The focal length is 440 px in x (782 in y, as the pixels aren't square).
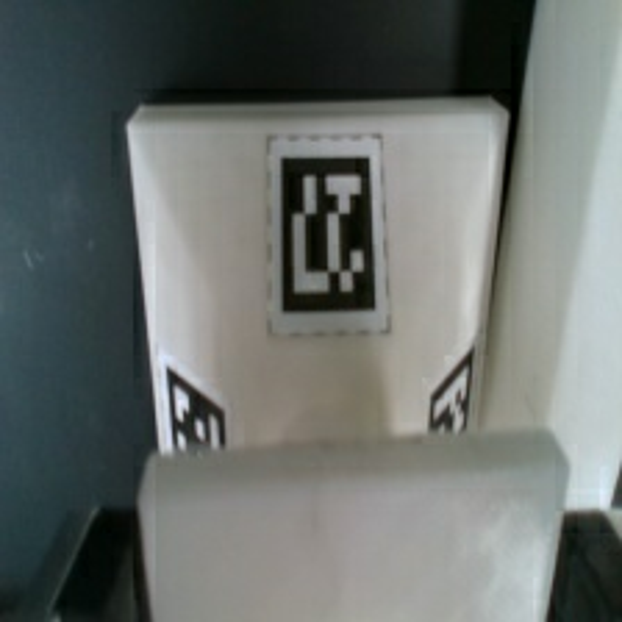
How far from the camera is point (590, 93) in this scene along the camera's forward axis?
86 mm

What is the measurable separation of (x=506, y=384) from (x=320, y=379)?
0.157 ft

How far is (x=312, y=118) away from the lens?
10.3 centimetres

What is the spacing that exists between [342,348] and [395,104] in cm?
3.6

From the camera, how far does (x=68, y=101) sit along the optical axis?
102 mm

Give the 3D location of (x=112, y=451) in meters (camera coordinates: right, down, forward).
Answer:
(-0.058, 0.023, 0.125)

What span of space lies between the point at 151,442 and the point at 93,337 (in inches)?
0.91

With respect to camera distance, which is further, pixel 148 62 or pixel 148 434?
pixel 148 434

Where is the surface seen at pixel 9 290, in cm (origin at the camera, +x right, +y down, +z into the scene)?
(-7.8, -0.2, 11.2)

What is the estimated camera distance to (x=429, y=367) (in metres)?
0.111

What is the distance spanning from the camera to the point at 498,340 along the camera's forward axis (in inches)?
4.61

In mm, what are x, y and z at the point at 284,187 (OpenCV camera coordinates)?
(-7, -16, 104)

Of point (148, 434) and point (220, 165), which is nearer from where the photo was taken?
point (220, 165)

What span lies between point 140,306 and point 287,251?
0.041 m

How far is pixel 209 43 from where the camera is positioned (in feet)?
0.334

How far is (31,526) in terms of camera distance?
12.9cm

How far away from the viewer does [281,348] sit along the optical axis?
107mm

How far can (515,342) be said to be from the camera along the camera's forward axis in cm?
10.9

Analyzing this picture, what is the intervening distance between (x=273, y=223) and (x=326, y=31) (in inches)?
1.11
